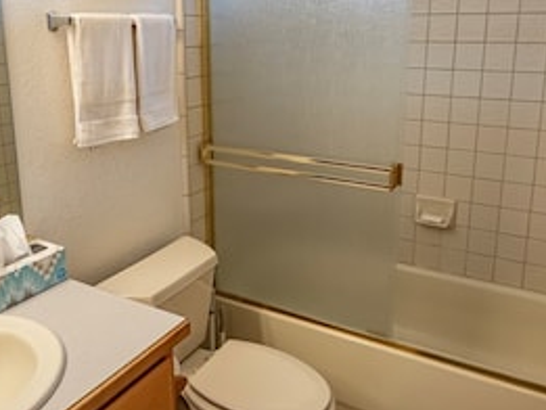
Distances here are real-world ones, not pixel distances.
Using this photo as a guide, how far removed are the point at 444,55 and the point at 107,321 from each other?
1.81 metres

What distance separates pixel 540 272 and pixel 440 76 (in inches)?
37.7

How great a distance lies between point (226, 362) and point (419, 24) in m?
1.62

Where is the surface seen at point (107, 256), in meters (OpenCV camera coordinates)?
(-0.56, 0.16, 1.79)

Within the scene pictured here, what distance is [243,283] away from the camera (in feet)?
7.56

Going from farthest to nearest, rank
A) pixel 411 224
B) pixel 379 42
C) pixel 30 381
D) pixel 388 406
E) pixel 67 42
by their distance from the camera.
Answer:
pixel 411 224 → pixel 388 406 → pixel 379 42 → pixel 67 42 → pixel 30 381

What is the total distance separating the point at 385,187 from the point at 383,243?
219mm

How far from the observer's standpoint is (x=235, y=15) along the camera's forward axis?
1955 millimetres

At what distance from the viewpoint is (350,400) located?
2145 mm

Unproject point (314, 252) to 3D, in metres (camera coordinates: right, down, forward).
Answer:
(0.16, 0.17, 2.11)

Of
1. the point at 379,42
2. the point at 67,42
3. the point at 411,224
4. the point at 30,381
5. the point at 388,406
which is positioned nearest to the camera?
the point at 30,381

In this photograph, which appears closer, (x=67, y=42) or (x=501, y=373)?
(x=67, y=42)

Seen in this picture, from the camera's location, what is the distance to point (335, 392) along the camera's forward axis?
7.10 ft

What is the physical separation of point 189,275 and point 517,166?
1480 millimetres

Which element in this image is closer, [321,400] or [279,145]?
[321,400]

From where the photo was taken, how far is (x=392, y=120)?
1786 millimetres

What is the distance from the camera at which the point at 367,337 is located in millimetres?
2063

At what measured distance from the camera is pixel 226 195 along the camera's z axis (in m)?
2.22

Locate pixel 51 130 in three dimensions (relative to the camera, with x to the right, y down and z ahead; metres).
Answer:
(-0.65, -0.22, 1.51)

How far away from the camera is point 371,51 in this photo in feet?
5.77

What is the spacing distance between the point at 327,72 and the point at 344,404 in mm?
1270

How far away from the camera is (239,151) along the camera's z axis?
210 centimetres

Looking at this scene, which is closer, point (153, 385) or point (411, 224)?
point (153, 385)
